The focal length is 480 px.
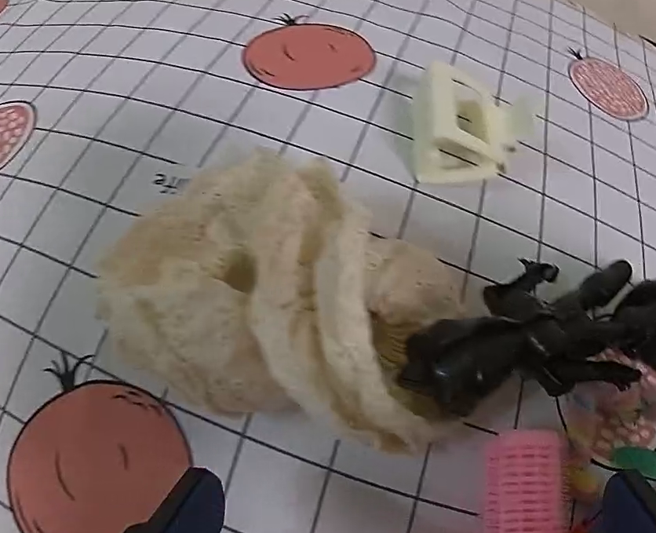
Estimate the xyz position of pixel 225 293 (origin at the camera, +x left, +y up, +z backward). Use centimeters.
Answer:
(2.7, -0.7, -12.3)

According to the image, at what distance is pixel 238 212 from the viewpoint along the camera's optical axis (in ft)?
0.46

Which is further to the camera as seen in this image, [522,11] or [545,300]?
[522,11]

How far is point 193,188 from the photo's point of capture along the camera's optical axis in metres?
0.16

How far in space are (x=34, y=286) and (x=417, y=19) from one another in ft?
0.81

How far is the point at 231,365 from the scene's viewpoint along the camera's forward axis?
0.12 metres

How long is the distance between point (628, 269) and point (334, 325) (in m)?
0.12

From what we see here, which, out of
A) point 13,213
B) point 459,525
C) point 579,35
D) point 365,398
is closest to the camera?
point 365,398

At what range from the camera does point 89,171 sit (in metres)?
0.19

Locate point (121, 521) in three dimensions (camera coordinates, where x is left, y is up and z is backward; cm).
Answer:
(6.6, -7.3, -12.3)

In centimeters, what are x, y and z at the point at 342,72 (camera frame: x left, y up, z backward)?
(-0.4, 9.7, -22.9)

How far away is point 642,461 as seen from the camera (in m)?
0.14

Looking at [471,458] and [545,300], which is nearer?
[471,458]

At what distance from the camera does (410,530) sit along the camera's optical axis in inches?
5.07

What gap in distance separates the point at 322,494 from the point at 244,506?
24 millimetres

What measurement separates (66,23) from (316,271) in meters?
0.26

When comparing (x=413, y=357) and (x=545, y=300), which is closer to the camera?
(x=413, y=357)

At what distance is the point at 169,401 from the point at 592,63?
32.0cm

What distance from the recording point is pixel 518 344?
0.419 ft

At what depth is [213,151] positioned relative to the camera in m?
0.20

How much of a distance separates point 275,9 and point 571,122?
0.591 feet

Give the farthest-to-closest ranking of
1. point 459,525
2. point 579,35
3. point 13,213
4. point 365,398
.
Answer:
point 579,35
point 13,213
point 459,525
point 365,398

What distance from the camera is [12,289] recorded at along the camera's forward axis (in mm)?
157
